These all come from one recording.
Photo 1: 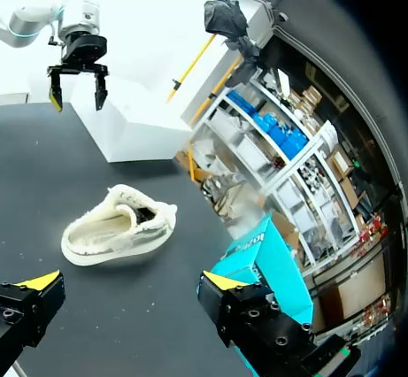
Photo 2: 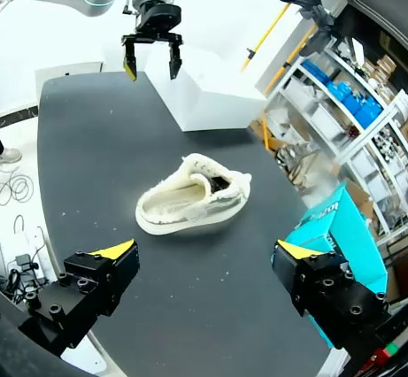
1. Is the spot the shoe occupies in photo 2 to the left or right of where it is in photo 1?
Right.
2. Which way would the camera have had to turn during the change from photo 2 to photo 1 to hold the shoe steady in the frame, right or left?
Left.
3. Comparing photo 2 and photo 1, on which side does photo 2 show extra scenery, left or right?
Left.
